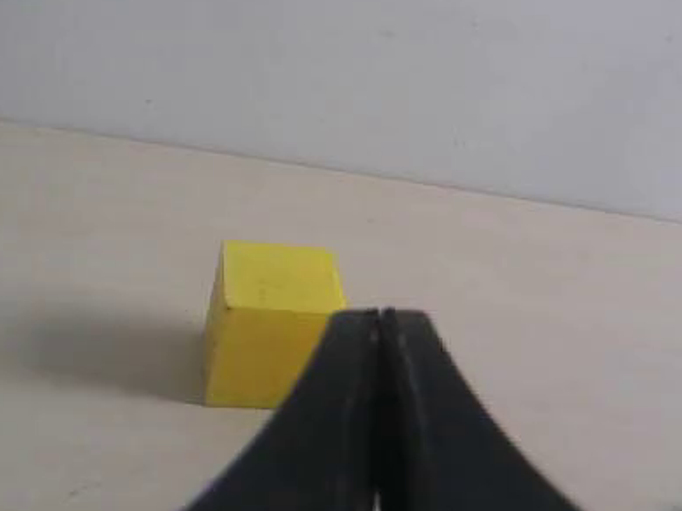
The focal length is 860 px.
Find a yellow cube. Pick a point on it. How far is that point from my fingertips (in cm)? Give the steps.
Where the fingertips would meet: pixel (390, 374), depth ≈ 12.0 cm
Yellow cube: pixel (278, 293), depth ≈ 42.1 cm
Forward = object depth − fingertip depth = 42.1 − 12.0 = 30.1 cm
Right of the fingertips ≈ -5.0 cm
Down from the fingertips ≈ 4.1 cm
Total distance = √(forward² + right² + down²) = √(30.1² + (-5.0)² + 4.1²) = 30.8 cm
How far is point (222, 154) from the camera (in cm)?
70.1
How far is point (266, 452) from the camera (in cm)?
8.0
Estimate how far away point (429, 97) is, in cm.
70.3
